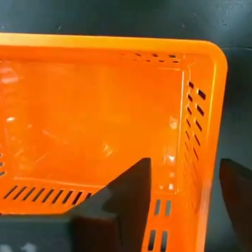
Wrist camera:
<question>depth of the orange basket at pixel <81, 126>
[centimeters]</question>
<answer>16 cm</answer>
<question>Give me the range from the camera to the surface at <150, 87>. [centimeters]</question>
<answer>14 cm</answer>
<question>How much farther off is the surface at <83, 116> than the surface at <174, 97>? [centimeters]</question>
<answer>2 cm</answer>
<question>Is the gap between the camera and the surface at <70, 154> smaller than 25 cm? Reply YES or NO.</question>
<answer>YES</answer>
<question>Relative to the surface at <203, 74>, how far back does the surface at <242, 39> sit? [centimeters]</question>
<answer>4 cm</answer>
